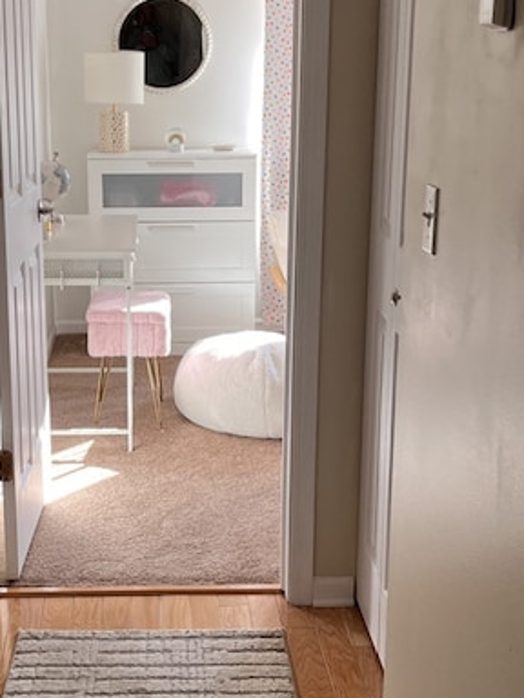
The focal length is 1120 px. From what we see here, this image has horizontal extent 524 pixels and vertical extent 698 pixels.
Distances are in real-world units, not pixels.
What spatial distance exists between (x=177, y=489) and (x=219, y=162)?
6.73 feet

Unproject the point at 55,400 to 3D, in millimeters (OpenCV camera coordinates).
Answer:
(-893, 224, 4789)

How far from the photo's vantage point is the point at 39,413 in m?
3.46

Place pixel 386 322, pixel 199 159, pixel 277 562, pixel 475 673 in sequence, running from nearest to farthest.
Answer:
pixel 475 673, pixel 386 322, pixel 277 562, pixel 199 159

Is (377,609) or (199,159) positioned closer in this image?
(377,609)

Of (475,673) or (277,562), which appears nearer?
(475,673)

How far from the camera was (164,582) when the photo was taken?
310 cm

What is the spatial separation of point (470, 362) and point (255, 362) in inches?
105

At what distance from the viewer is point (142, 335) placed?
432 cm

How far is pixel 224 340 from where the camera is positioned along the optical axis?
4.63 metres

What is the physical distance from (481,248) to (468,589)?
1.73 feet

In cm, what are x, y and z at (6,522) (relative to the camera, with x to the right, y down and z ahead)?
(-70, 48, 304)

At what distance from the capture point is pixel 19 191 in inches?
120

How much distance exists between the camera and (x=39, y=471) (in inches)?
135

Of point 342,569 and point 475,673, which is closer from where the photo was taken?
point 475,673

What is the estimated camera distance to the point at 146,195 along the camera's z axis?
5336 millimetres

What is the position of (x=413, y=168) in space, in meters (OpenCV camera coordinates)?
(0.29, -0.35, 2.18)

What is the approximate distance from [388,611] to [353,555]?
1.97ft

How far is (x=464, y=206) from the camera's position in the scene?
1.81 m

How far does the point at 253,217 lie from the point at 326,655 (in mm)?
2939

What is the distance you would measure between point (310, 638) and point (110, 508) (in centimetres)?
99

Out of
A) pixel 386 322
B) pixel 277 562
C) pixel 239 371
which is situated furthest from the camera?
pixel 239 371

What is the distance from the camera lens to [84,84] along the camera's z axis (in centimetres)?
523
